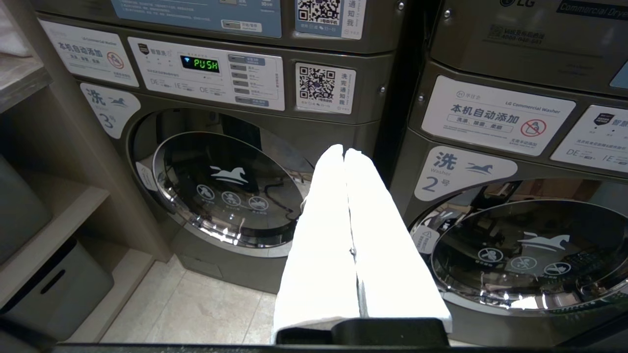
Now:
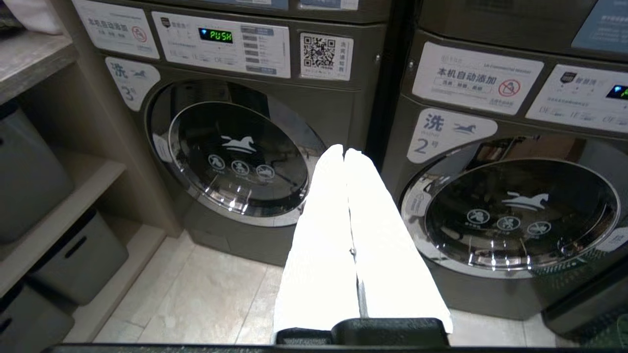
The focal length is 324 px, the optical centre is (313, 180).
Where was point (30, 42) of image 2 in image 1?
out of view
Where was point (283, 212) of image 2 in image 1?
[278, 243]
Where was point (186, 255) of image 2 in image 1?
[175, 281]
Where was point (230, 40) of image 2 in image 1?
[217, 69]
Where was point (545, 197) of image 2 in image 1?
[566, 238]
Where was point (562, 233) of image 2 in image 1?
[581, 273]
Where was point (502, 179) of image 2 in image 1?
[518, 219]
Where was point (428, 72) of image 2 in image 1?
[440, 108]
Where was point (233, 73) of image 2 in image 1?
[220, 104]
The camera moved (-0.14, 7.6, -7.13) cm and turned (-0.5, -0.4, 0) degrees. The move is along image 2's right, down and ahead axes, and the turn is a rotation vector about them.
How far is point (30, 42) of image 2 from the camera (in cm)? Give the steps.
Match in image 1: out of view, so can't triangulate
Estimated depth ≈ 75.8 cm
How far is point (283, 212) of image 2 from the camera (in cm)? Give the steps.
Match in image 1: (278, 243)
Lens distortion: small
Without the rotation = (278, 243) rotated by (0.5, 0.4, 0) degrees = (280, 240)
Parallax in y = 240 − 212 = 28 px
Pixels from centre = 240 − 180 = 60 px
Depth = (focal length × move down − pixels from centre × move ahead) / parallax = (324 × 7.6 − 60 × (-7.13)) / 28 = (2462.4 − (-427.8)) / 28 = 2890.2 / 28 = 103.2 cm
